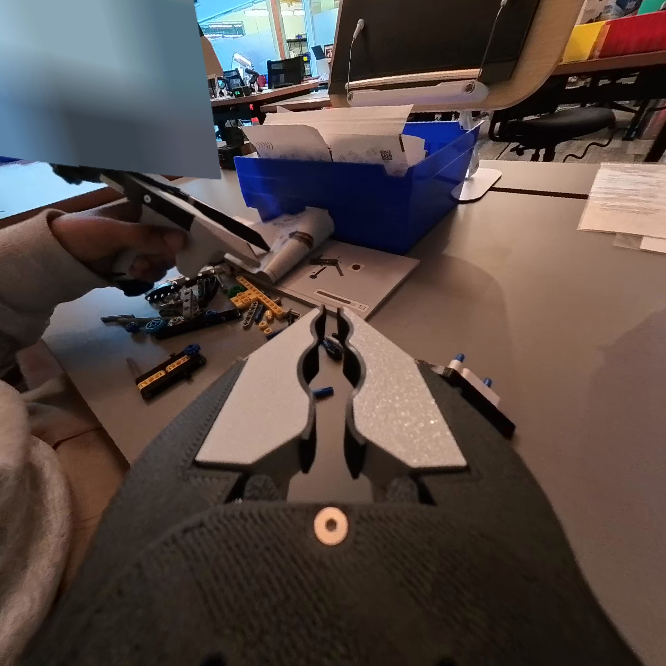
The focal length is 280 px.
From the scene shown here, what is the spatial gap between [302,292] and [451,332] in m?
0.16

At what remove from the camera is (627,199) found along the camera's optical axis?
380 millimetres

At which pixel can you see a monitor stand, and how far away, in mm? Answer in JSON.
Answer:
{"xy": [475, 184], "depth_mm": 484}

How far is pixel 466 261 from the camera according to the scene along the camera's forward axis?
1.058ft

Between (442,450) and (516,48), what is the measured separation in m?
0.46

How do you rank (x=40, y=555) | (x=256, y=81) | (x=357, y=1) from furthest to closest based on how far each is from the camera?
(x=256, y=81) → (x=357, y=1) → (x=40, y=555)

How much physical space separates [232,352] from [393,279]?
0.18 meters

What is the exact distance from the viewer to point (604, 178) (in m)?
0.44

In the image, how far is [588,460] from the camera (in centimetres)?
16.0

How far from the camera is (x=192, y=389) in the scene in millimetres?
234

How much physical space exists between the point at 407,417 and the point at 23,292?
1.165 feet

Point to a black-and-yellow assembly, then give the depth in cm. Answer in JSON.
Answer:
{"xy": [171, 371], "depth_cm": 24.0}

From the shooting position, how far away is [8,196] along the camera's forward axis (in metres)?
0.77

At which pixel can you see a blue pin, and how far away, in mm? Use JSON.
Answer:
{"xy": [322, 392], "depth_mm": 210}

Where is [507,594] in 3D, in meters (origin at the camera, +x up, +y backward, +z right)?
(-0.040, -0.042, 0.027)

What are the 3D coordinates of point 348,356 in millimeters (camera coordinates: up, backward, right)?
(-9, -104, 6)

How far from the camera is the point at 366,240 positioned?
36.4 cm

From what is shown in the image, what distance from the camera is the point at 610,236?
12.70 inches

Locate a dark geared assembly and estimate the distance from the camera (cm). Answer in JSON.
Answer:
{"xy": [187, 299], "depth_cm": 32.0}

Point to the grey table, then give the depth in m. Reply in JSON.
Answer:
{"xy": [504, 324], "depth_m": 0.244}

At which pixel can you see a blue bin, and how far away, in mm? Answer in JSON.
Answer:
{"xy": [360, 202], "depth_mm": 327}

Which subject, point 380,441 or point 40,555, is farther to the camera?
point 40,555

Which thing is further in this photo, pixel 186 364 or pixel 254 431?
pixel 186 364
